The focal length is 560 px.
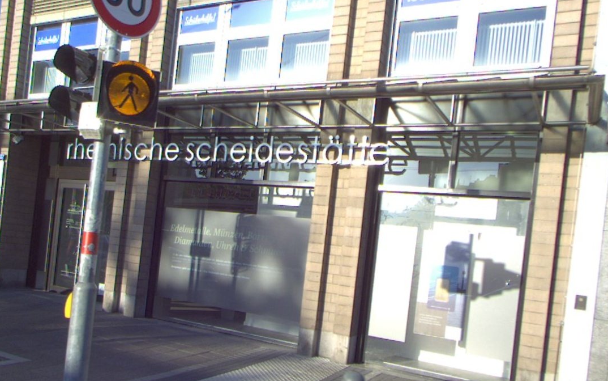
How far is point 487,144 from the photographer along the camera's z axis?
839 centimetres

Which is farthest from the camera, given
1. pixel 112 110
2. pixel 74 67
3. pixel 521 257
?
pixel 521 257

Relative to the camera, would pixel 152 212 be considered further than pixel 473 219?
Yes

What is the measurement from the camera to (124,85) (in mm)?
3679

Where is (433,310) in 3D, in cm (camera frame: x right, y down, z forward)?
(165, 149, 726)

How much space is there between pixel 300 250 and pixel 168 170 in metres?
2.85

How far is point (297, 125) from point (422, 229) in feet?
7.93

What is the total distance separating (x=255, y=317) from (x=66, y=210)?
5.37 meters

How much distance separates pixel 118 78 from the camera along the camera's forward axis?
12.0 feet

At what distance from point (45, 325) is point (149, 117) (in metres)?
5.41

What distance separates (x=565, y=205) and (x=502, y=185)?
5.52ft

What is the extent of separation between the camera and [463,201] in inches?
331

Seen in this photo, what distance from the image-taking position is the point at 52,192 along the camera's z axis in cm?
1172

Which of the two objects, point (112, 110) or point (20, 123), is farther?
point (20, 123)

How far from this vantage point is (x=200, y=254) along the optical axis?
884cm

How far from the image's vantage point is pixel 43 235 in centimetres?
1146

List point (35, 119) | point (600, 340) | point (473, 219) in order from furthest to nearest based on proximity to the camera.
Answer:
point (35, 119), point (473, 219), point (600, 340)

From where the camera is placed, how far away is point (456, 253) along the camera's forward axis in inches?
285

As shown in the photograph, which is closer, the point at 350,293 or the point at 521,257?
the point at 521,257

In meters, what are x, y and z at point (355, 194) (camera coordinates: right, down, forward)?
(0.66, 0.06, 7.47)

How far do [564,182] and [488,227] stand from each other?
5.81 feet

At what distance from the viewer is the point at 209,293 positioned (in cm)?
872

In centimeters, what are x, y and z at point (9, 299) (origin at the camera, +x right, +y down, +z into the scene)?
(-525, 185, 943)
